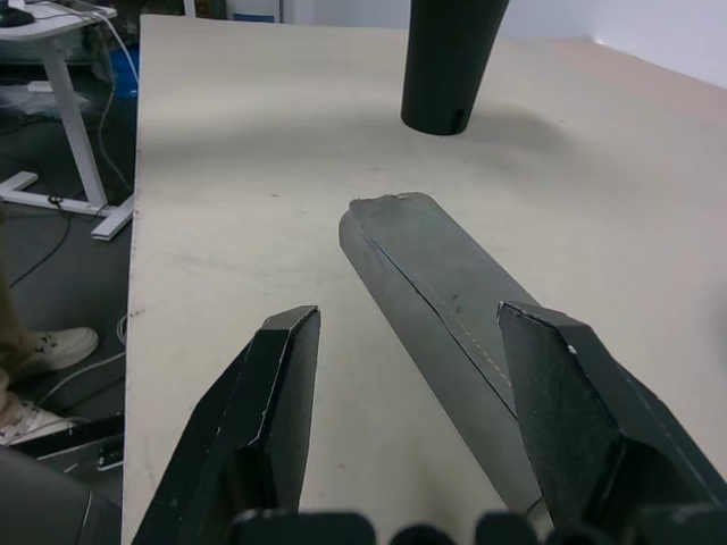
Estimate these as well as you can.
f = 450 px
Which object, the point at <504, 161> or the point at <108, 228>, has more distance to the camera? the point at <108, 228>
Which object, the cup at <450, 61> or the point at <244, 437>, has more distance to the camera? the cup at <450, 61>
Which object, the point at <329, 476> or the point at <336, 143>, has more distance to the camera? the point at <336, 143>
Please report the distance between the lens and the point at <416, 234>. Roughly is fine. 20 centimetres
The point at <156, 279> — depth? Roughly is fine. 21 centimetres
